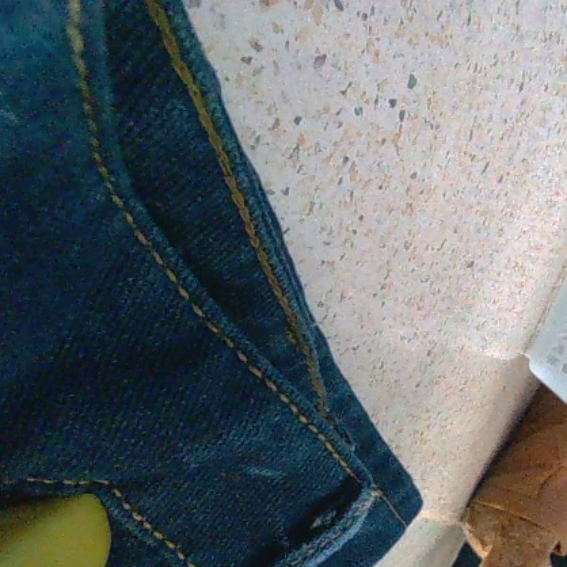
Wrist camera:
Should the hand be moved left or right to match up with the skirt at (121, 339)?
Left.

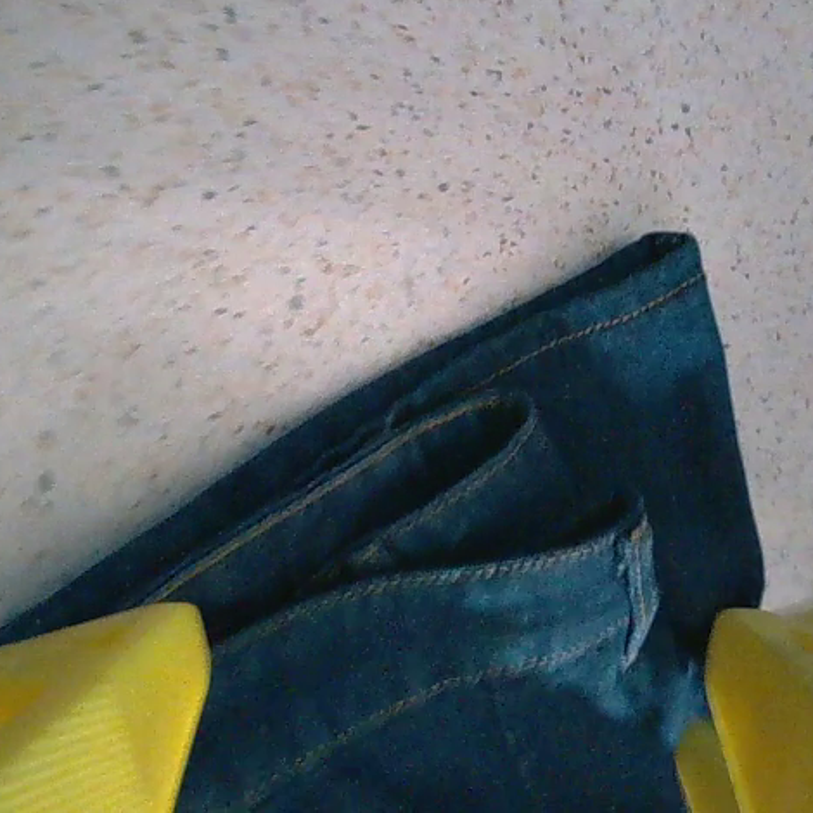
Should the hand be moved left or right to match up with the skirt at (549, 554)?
Right.

